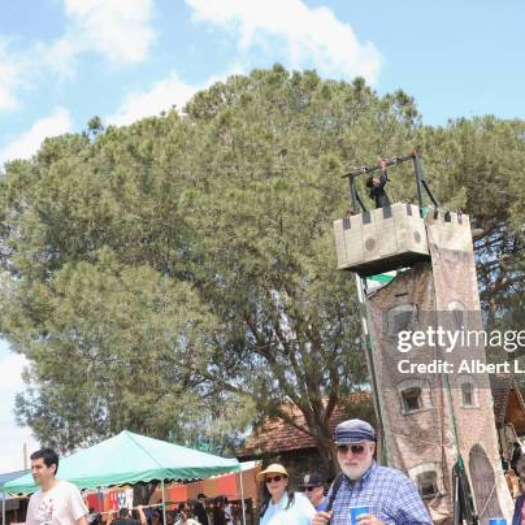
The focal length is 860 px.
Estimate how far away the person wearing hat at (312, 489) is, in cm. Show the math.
Endpoints: (312, 472), (318, 510)
Physical span: about 27.7 cm
Apparent span = sqrt((318 - 312)^2 + (510 - 472)^2) = 38 px
Depth = focal length * physical span / apparent span = 860 * 27.7 / 38 = 626.9 cm
